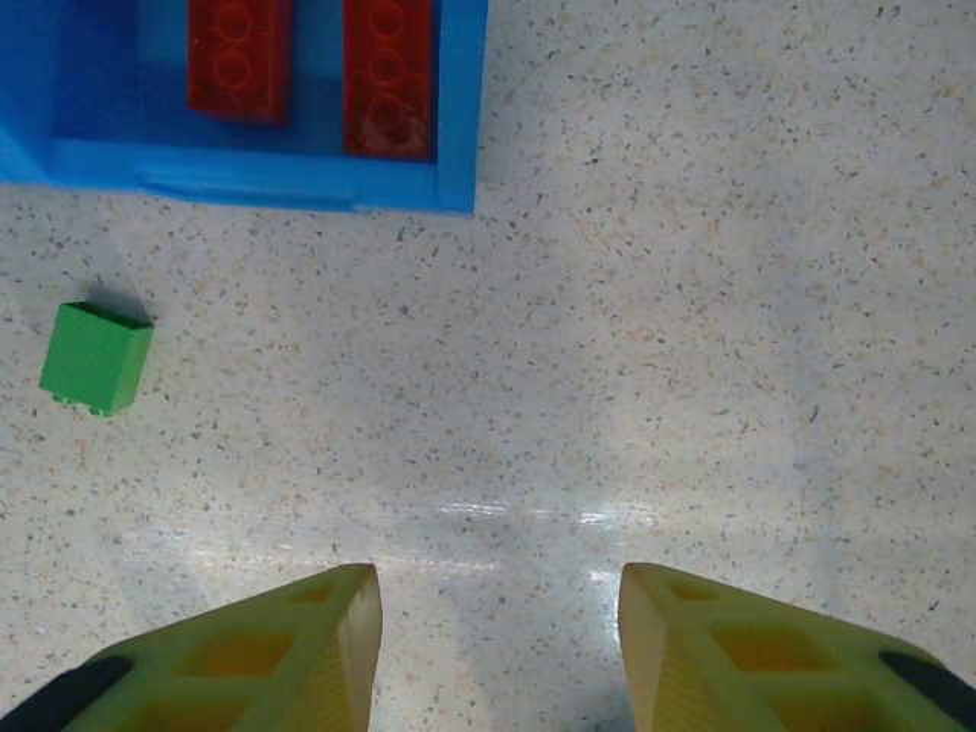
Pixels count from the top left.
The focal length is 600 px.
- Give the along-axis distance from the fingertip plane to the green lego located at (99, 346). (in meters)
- 0.155 metres
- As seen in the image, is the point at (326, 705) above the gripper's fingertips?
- no
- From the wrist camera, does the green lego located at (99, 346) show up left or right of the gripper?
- left
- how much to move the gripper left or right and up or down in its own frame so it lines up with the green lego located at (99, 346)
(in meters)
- left 0.163 metres and down 0.027 metres
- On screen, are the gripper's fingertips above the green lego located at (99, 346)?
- no
